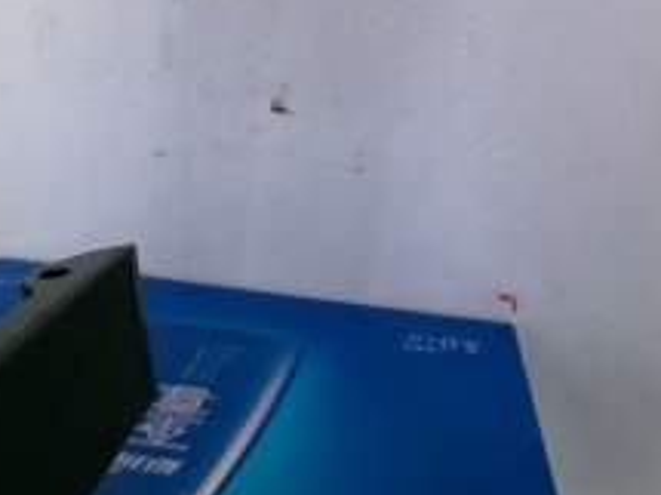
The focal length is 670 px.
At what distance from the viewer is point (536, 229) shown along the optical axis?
29.3 cm

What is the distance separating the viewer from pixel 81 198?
31.6 centimetres

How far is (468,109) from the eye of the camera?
28.0 centimetres

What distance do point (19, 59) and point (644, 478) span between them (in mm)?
355

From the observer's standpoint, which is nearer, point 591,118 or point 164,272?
point 591,118

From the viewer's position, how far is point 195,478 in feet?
0.631

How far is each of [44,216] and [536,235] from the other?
0.737 feet

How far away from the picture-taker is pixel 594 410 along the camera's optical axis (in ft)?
1.046

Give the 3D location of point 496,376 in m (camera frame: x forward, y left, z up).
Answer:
(0.260, -0.067, -0.052)

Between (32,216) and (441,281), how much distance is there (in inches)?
7.48

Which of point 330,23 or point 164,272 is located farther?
point 164,272

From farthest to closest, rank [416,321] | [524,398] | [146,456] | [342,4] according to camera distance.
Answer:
1. [416,321]
2. [342,4]
3. [524,398]
4. [146,456]

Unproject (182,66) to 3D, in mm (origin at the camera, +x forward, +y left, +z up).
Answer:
(290, 61, 76)

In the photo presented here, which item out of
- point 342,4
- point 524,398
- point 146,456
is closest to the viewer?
point 146,456

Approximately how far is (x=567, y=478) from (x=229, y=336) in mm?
193

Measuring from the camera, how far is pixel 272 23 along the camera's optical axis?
27.9 cm

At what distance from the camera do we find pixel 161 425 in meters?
0.214

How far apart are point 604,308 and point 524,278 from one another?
0.041 meters

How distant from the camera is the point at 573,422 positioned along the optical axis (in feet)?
1.058

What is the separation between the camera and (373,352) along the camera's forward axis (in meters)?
0.270

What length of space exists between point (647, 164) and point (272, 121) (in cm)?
16.4

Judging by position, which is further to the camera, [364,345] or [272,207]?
[272,207]

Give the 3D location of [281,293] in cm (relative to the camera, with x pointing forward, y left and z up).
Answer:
(31.8, 2.2, -2.2)
